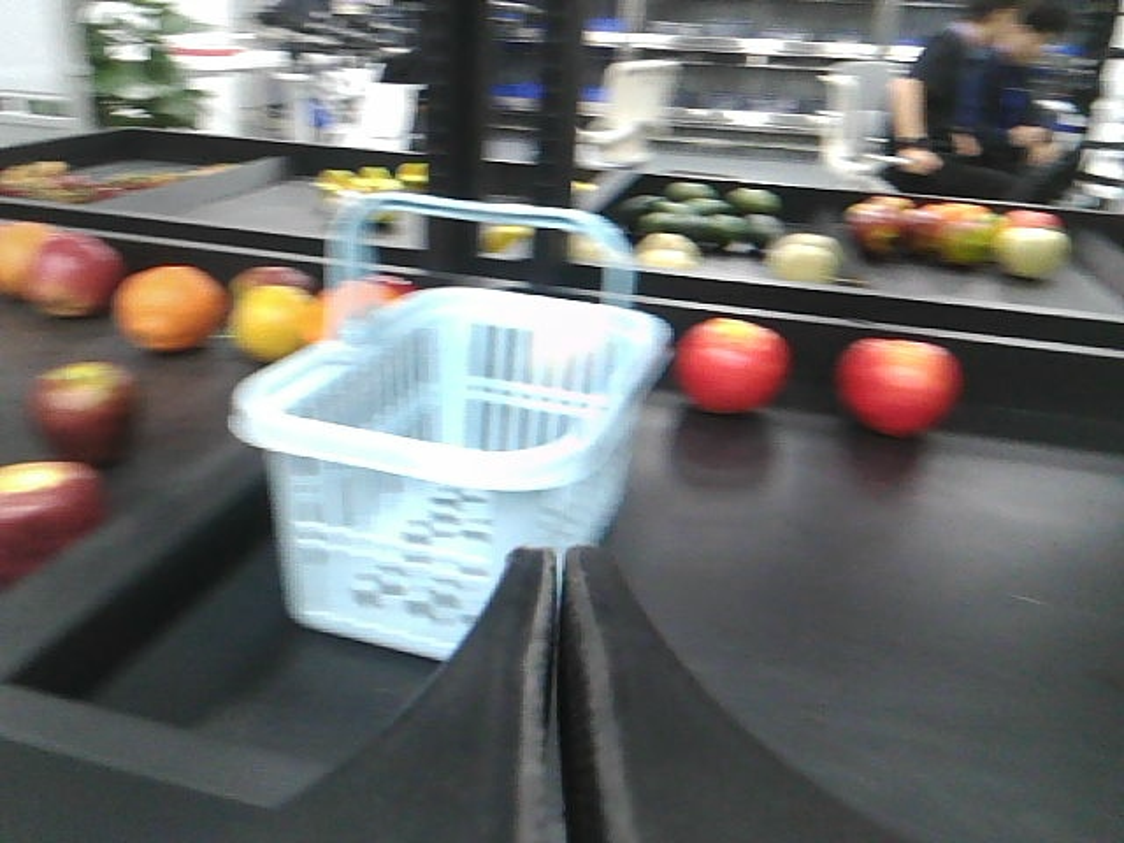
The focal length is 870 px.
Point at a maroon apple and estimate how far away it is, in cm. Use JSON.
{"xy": [76, 276], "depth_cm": 101.2}
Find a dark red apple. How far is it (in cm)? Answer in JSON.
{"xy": [900, 385], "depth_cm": 79.5}
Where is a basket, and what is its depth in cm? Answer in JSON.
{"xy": [396, 496], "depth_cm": 45.9}
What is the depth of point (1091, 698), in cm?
50.7
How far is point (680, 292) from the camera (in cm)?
106.2
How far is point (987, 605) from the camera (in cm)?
58.6
